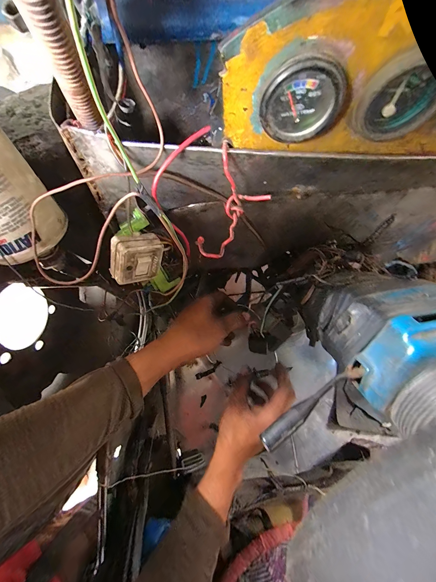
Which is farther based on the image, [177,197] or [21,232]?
[177,197]

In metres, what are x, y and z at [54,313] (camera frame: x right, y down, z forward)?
(-0.392, 0.053, 0.587)

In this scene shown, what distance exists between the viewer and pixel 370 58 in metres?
0.154

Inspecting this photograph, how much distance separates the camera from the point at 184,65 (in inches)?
9.71

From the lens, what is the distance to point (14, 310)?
0.483m

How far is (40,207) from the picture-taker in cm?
22.1

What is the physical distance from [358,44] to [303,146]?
0.229ft

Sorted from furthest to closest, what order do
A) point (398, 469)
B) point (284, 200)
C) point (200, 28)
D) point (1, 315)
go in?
1. point (1, 315)
2. point (284, 200)
3. point (200, 28)
4. point (398, 469)

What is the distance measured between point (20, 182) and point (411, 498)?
301 millimetres

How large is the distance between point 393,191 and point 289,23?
260 millimetres

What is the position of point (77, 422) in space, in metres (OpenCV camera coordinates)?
(-0.135, 0.126, 0.236)

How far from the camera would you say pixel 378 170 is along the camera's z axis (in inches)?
9.40

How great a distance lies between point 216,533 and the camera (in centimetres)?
28.6

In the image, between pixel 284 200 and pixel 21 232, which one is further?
pixel 284 200

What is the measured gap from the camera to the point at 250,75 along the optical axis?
0.164m

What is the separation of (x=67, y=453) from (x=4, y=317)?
1.193 feet

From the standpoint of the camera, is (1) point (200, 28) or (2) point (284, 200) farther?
(2) point (284, 200)

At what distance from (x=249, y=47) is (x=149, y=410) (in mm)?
759

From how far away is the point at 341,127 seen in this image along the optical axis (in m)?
0.198

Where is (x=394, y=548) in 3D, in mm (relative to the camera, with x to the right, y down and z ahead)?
(59, 86, 82)

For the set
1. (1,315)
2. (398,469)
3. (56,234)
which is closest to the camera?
(398,469)

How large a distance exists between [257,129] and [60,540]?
706 millimetres

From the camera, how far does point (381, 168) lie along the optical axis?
23.5cm
